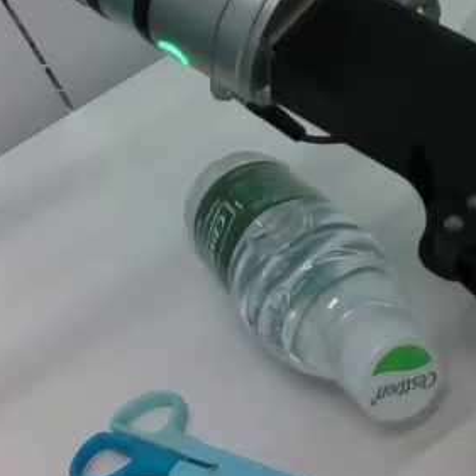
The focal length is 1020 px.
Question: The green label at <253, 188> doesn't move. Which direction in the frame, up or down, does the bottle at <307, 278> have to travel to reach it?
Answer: up

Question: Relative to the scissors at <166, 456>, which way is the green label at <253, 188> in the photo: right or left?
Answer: right

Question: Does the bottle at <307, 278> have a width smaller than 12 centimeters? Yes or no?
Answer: yes

